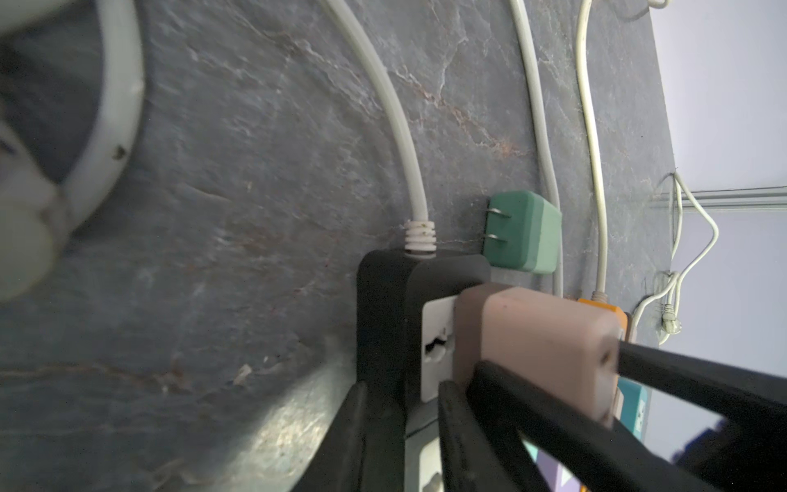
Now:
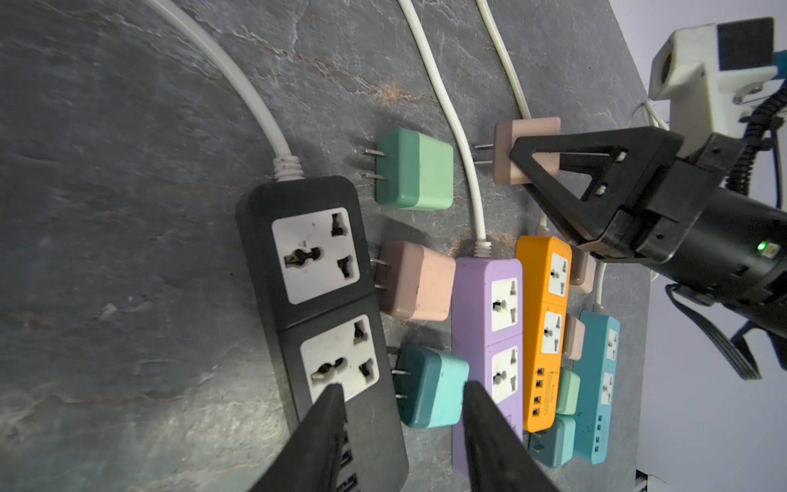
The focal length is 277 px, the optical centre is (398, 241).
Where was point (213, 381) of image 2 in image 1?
hidden
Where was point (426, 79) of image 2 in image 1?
[532, 136]
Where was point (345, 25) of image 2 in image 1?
[481, 75]
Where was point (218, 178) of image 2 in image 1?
[361, 225]
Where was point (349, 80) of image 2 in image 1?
[477, 131]
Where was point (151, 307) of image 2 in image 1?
[282, 369]
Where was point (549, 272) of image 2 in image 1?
hidden
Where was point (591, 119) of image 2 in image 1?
[638, 186]
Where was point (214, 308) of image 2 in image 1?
[336, 371]
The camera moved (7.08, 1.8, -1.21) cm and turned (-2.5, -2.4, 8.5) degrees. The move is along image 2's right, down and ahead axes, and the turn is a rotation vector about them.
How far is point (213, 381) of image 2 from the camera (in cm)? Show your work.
Same point in image 1: hidden, so can't triangulate
Depth ≈ 12.5 cm
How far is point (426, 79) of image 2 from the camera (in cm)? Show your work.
Same point in image 1: (532, 136)
Lens distortion: small, but non-square pixels can throw off triangulation
Depth ≈ 20.1 cm
